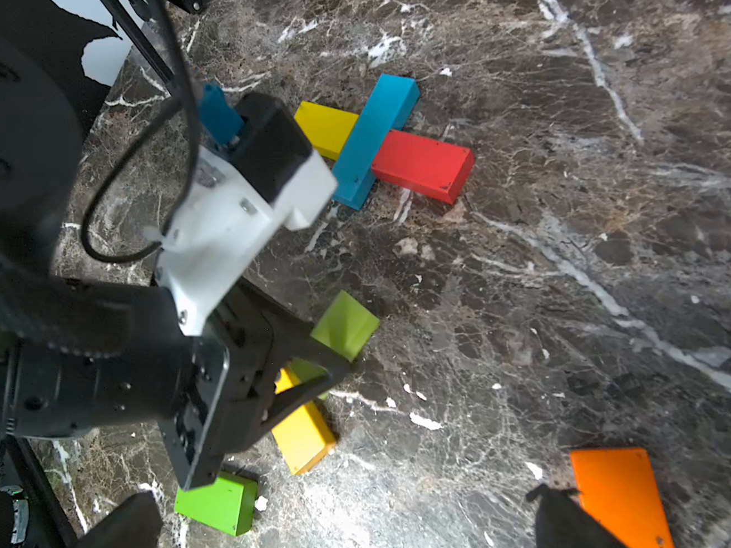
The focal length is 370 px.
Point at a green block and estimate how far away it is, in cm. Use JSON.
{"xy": [220, 504], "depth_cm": 25.0}
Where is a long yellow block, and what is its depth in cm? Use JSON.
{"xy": [327, 124], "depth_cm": 28.4}
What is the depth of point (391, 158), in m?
0.251
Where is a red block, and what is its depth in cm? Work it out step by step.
Position in the image: (428, 166)
Opposite edges: (380, 148), (466, 178)
Size in the image = sqrt((466 - 380)**2 + (178 - 148)**2) = 91 px
Actual size ~ 6.1 cm
Depth = focal length * actual size / size in the image = 370 * 6.1 / 91 = 24.8 cm
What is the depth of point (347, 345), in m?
0.232
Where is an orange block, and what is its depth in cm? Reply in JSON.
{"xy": [613, 472], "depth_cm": 16.1}
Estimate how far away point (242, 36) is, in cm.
38.8
